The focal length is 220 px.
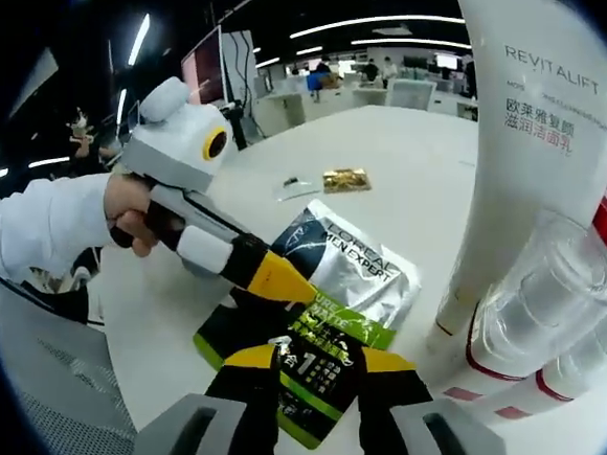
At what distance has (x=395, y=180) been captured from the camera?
291 mm

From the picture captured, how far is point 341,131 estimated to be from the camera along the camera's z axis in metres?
0.541

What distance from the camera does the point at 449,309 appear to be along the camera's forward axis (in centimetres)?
8.4

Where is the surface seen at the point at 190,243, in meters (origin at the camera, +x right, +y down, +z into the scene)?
(-0.065, 0.008, 0.117)

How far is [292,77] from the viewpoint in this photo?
2.791 metres

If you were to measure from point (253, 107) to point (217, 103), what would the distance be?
3.286 metres

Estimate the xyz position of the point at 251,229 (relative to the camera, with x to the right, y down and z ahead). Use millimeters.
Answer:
(-61, 2, 256)

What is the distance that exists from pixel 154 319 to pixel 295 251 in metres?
0.163

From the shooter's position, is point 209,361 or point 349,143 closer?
point 209,361

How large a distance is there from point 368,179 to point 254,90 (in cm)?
404.2

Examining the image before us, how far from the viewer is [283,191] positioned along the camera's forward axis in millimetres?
315

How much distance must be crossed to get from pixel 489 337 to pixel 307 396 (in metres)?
0.110

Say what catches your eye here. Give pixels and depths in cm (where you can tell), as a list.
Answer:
- sachet (343, 260): 15.7 cm
- packet (308, 379): 11.3 cm
- white tube (539, 142)

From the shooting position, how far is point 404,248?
0.618ft

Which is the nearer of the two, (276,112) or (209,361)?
(209,361)

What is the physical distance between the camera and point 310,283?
0.151 metres

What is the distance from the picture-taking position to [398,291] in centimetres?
14.3

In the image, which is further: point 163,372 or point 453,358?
point 163,372
